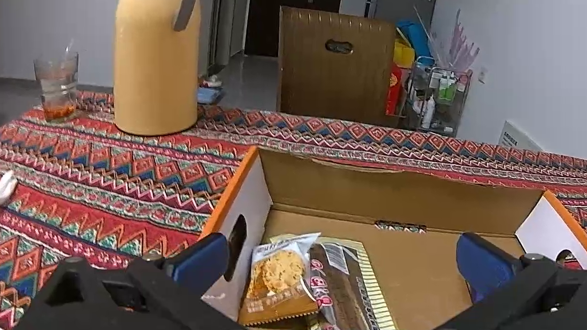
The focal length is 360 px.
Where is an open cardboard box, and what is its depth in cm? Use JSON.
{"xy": [397, 192], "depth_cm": 36.0}
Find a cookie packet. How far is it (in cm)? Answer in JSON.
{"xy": [277, 278], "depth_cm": 24.1}
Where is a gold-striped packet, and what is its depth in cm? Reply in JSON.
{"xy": [373, 292], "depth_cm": 27.9}
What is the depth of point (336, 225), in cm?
36.2
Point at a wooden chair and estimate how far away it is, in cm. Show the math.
Location: (335, 68)
Endpoints: (278, 60), (391, 72)
Size in the image = √((391 - 278)² + (72 - 60)²) = 114 px
Physical size ≈ 37.3 cm
Depth = focal length · physical size / size in the image = 360 · 37.3 / 114 = 117.8 cm
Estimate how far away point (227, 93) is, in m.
3.031
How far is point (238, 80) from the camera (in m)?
3.457
